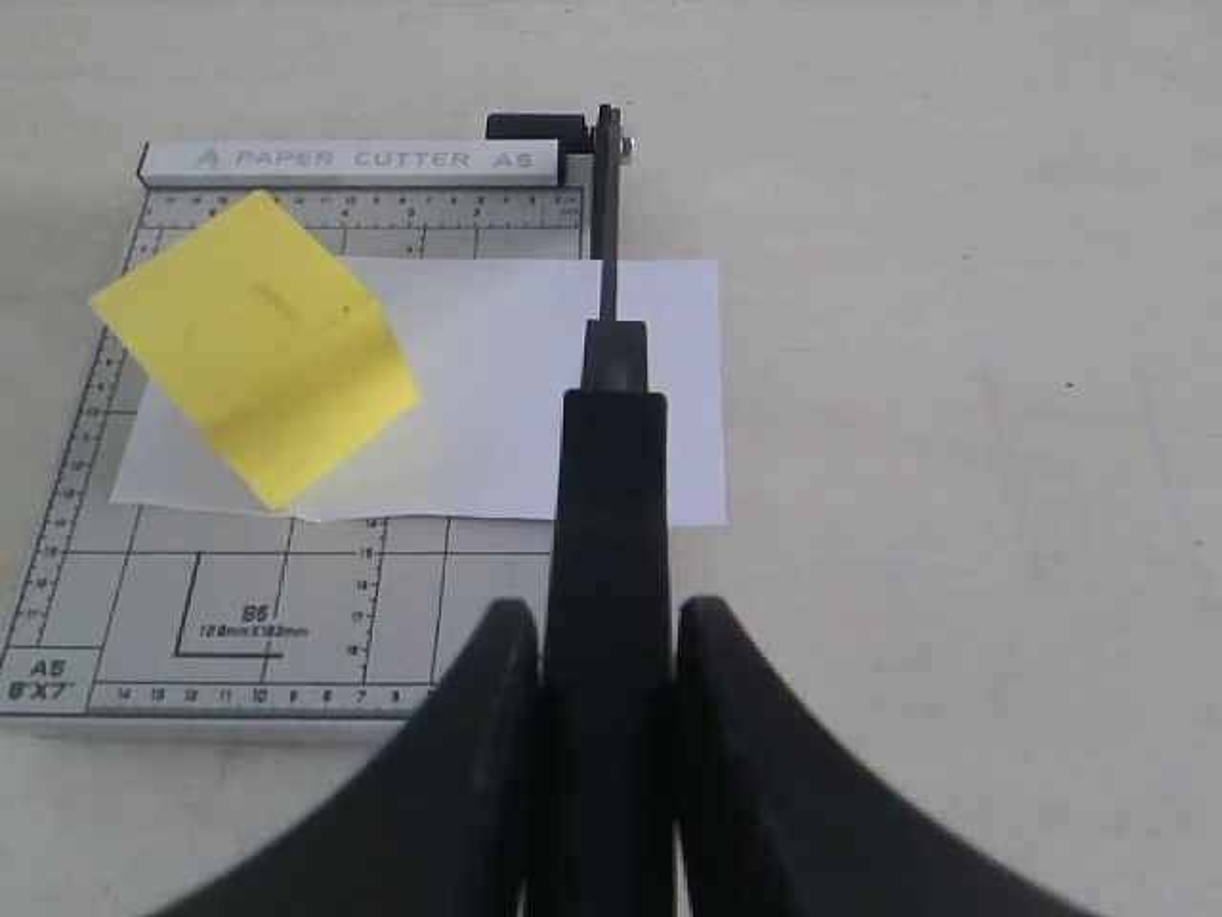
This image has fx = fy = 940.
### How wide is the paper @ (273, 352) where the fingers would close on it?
60 mm.

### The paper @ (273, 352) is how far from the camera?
262 mm.

